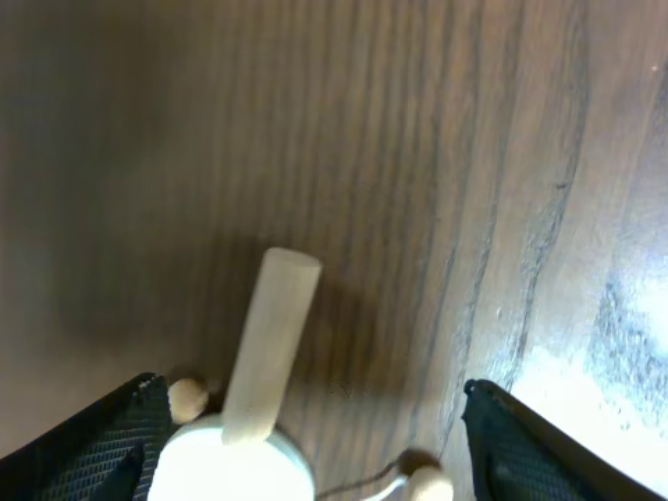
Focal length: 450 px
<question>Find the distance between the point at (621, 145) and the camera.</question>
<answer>11.5 centimetres</answer>
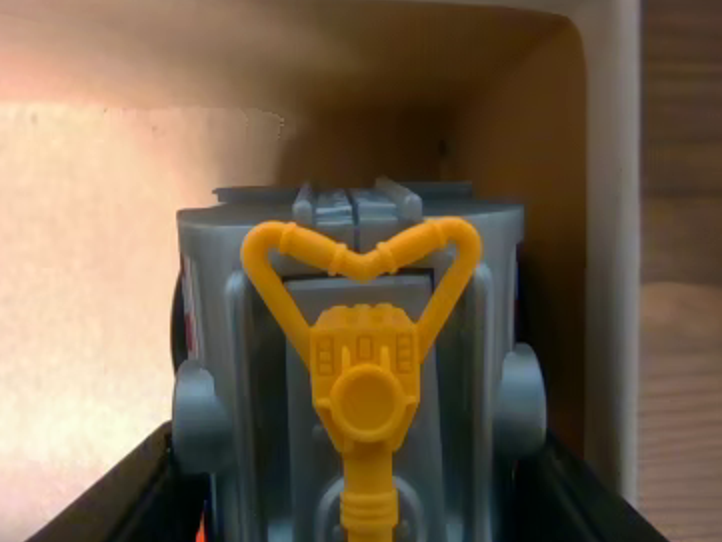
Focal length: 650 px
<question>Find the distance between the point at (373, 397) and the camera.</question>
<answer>7.3 centimetres</answer>
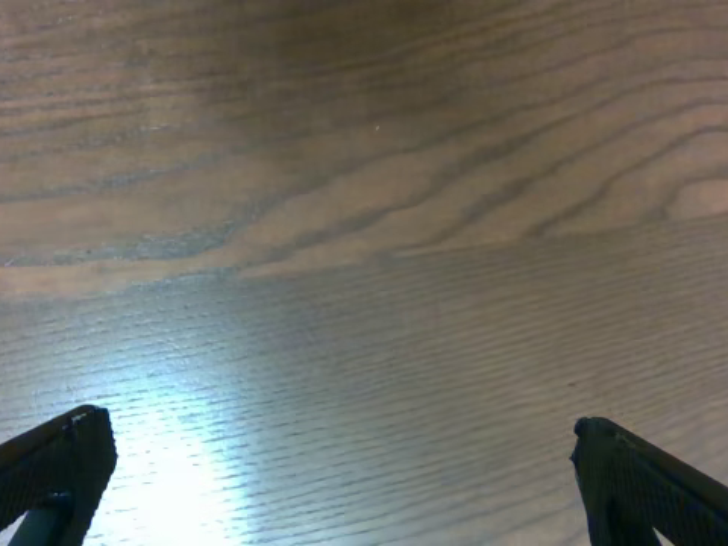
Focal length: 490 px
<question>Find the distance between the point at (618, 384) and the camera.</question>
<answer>27.1 centimetres</answer>
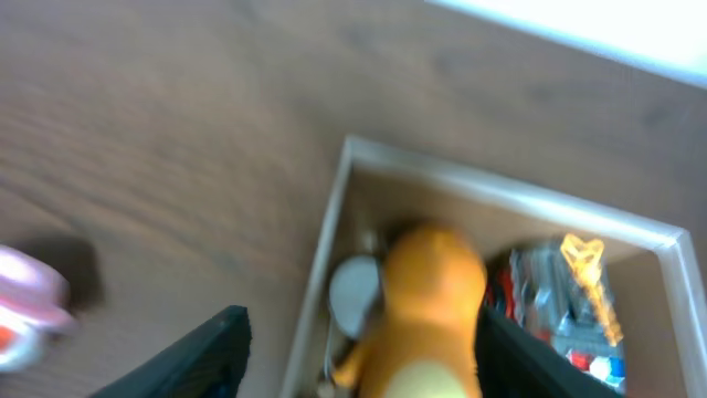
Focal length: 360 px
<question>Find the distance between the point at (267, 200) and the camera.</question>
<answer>26.8 centimetres</answer>
